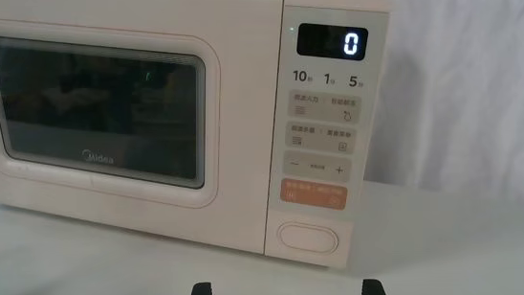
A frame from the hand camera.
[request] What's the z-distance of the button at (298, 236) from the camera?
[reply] around 35.4 centimetres
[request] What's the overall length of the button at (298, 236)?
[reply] around 5.7 centimetres
